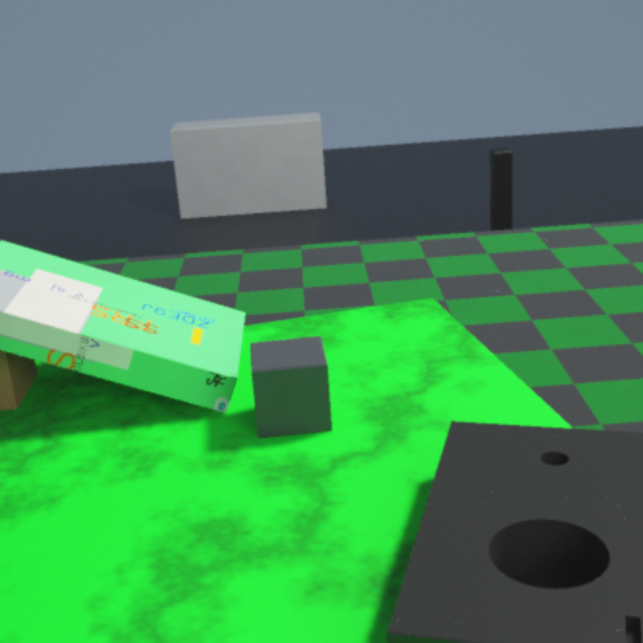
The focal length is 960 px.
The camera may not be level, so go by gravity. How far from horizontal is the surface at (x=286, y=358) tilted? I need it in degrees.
0

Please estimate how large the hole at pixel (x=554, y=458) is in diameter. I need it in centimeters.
1

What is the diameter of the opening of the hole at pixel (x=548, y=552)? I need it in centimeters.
4

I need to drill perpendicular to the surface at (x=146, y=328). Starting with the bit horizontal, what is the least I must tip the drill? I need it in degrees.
68

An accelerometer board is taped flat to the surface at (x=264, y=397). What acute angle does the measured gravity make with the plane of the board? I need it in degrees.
0

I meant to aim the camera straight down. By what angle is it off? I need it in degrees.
69

